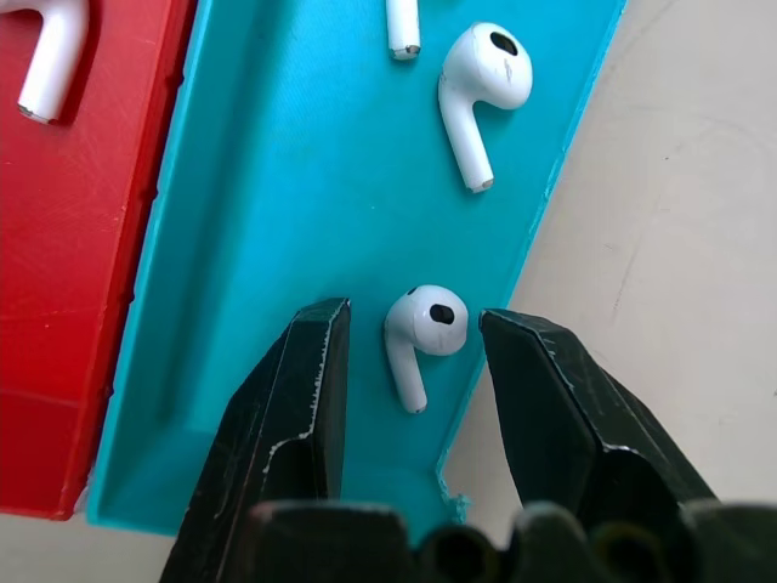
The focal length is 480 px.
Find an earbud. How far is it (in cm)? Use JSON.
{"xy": [427, 318], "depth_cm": 10.2}
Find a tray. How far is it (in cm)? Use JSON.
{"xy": [311, 187], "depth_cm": 10.2}
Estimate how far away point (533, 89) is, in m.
0.104
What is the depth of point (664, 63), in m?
0.109
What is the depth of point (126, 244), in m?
0.079
